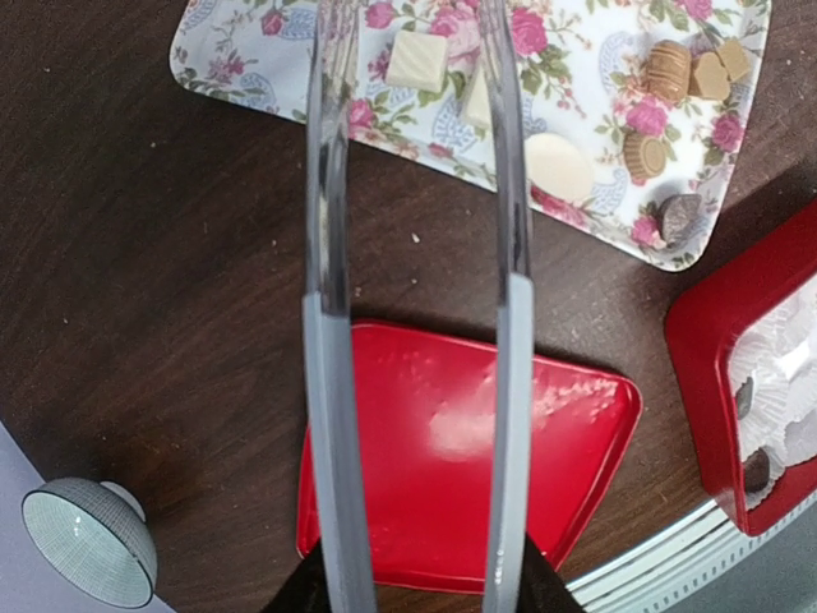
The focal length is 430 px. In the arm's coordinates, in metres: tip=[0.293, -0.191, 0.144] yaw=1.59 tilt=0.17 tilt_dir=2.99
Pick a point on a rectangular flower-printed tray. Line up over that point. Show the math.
Rectangular flower-printed tray: at (239, 51)
Where the gripper would land: (416, 355)
Offset right in the picture ≈ -0.089 m
Offset up in the picture ≈ 0.161 m
Picture right, in the arm's axes = (cos(yaw), sin(yaw)) = (cos(1.59), sin(1.59)) = (-0.019, 1.000)
Picture up, in the arm's axes = (-sin(yaw), cos(yaw)) = (-1.000, -0.019)
Move = offset right × picture right + offset up × picture up = -0.089 × (-0.019, 1.000) + 0.161 × (-1.000, -0.019) = (-0.159, -0.092) m
New position = tip + move = (0.293, -0.191) + (-0.159, -0.092) = (0.134, -0.283) m
Length of the move = √((-0.159)² + (-0.092)²) = 0.184 m
Lined up before the move (within 0.02 m)? 0.184 ≥ 0.02, so no
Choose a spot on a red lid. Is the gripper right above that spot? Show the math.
Red lid: at (427, 386)
Where the gripper would land: (416, 355)
Offset right in the picture ≈ 0.006 m
Offset up in the picture ≈ -0.018 m
Picture right, in the arm's axes = (cos(yaw), sin(yaw)) = (cos(1.59), sin(1.59)) = (-0.019, 1.000)
Picture up, in the arm's axes = (-sin(yaw), cos(yaw)) = (-1.000, -0.019)
Move = offset right × picture right + offset up × picture up = 0.006 × (-0.019, 1.000) + (-0.018) × (-1.000, -0.019) = (0.018, 0.006) m
New position = tip + move = (0.293, -0.191) + (0.018, 0.006) = (0.311, -0.185) m
Length of the move = √(0.018² + 0.006²) = 0.019 m
Lined up (within 0.02 m)? 0.019 < 0.02, so yes
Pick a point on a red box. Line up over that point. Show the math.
Red box: at (716, 312)
Where the gripper would land: (416, 355)
Offset right in the picture ≈ 0.155 m
Offset up in the picture ≈ 0.032 m
Picture right, in the arm's axes = (cos(yaw), sin(yaw)) = (cos(1.59), sin(1.59)) = (-0.019, 1.000)
Picture up, in the arm's axes = (-sin(yaw), cos(yaw)) = (-1.000, -0.019)
Move = offset right × picture right + offset up × picture up = 0.155 × (-0.019, 1.000) + 0.032 × (-1.000, -0.019) = (-0.035, 0.154) m
New position = tip + move = (0.293, -0.191) + (-0.035, 0.154) = (0.258, -0.037) m
Length of the move = √((-0.035)² + 0.154²) = 0.158 m
Lined up before the move (within 0.02 m)? 0.158 ≥ 0.02, so no
